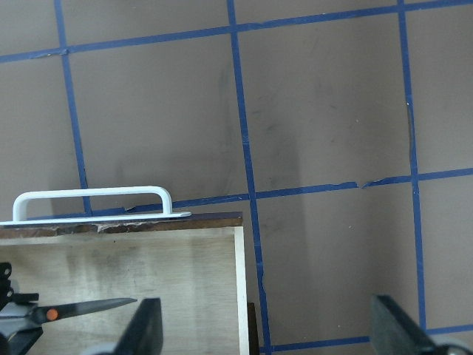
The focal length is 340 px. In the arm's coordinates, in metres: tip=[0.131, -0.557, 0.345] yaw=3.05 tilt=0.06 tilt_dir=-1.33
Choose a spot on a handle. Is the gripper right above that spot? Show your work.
Handle: pixel (20, 203)
Where the gripper would land: (251, 208)
Offset right in the image ≈ -0.243 m
Offset up in the image ≈ 0.029 m
Image right, in the arm's axes = (cos(yaw), sin(yaw)) = (cos(3.05), sin(3.05)) = (-0.996, 0.091)
Image up, in the arm's axes = (-sin(yaw), cos(yaw)) = (-0.091, -0.996)
Move = offset right · image right + offset up · image up = -0.243 · (-0.996, 0.091) + 0.029 · (-0.091, -0.996) = (0.239, -0.051) m
Target = tip + move = (0.131, -0.557) + (0.239, -0.051) = (0.370, -0.608) m
Length of the move = √(0.239² + (-0.051)²) = 0.244 m
Lined up (within 0.02 m)? 0.244 ≥ 0.02, so no
